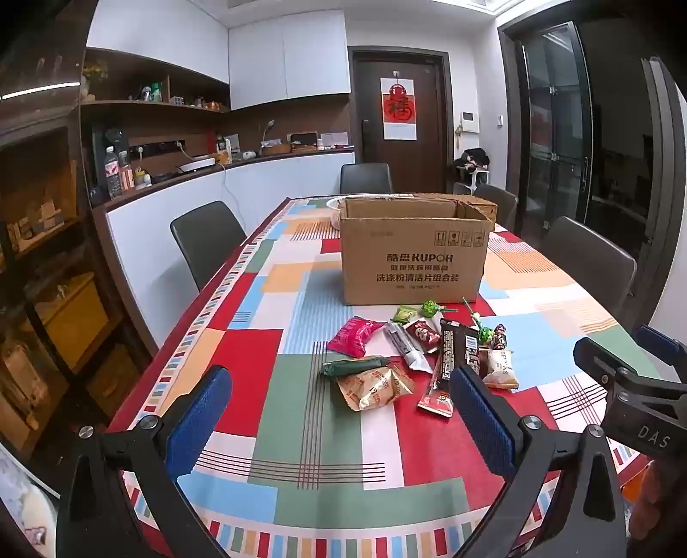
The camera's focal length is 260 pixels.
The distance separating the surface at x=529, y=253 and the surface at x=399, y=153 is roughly 7.1 feet.
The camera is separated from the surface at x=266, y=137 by 6.9 feet.
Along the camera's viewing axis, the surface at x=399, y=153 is 7.7 feet out.
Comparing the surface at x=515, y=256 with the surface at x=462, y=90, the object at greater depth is the surface at x=462, y=90.
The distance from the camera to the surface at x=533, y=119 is 4.1 feet.
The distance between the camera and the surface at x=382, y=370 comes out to 0.9 feet.
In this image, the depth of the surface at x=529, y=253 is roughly 2.0 feet.
